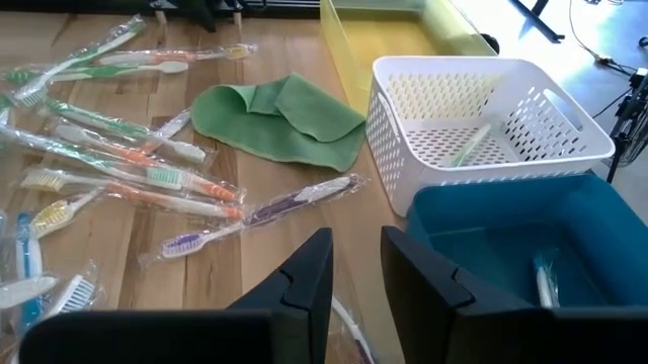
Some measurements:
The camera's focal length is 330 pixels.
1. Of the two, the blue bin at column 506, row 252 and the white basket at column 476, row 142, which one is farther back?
The white basket.
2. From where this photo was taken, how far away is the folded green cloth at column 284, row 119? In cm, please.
Roughly 36.2 centimetres.
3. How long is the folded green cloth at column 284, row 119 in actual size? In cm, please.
Roughly 17.5 centimetres.
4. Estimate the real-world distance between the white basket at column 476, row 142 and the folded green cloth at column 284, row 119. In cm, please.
Roughly 21.6 centimetres.
